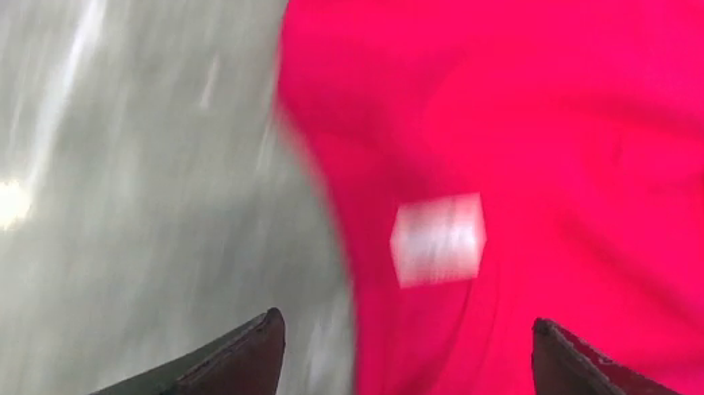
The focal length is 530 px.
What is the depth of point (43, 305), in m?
0.186
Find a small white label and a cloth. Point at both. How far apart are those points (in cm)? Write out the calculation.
Small white label: pixel (438, 235), depth ~ 27.2 cm
Cloth: pixel (546, 130), depth ~ 30.1 cm
Offset across the image ~ 8.8 cm
Depth offset = 30.1 - 27.2 = 2.9 cm
Straight-line distance = sqrt(offset across the image**2 + depth offset**2) = sqrt(8.8**2 + 2.9**2) = 9.3 cm
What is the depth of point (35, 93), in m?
0.181
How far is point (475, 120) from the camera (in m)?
0.274
